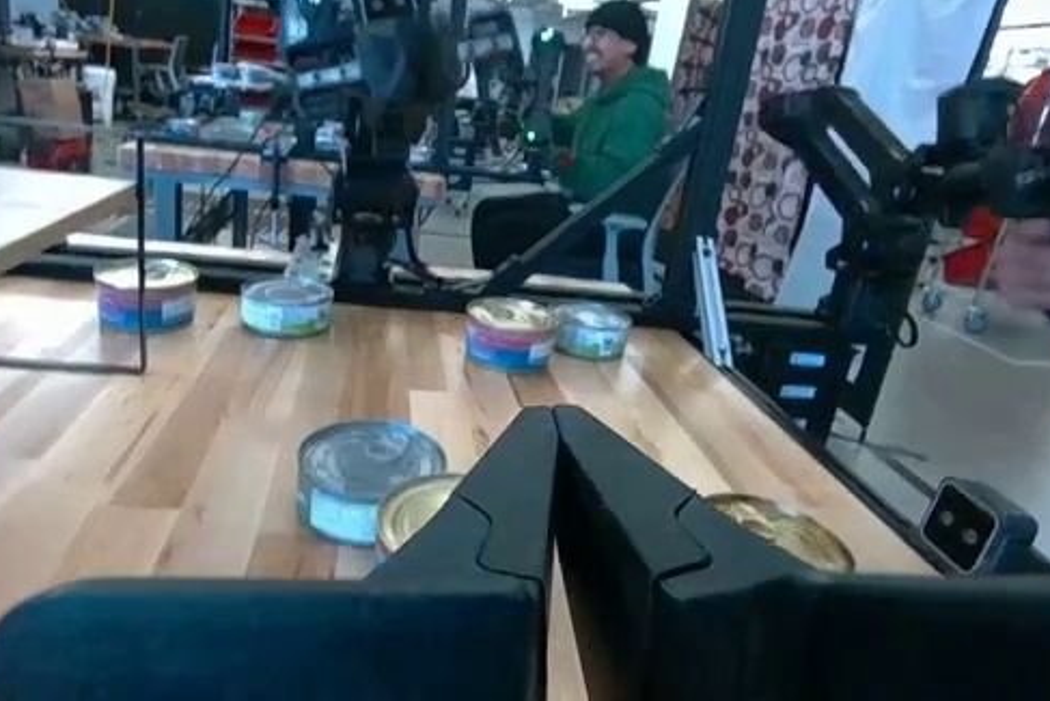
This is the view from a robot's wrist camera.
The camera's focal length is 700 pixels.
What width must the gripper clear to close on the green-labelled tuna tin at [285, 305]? 0.081 m
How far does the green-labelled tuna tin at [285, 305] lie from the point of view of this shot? 0.633 m
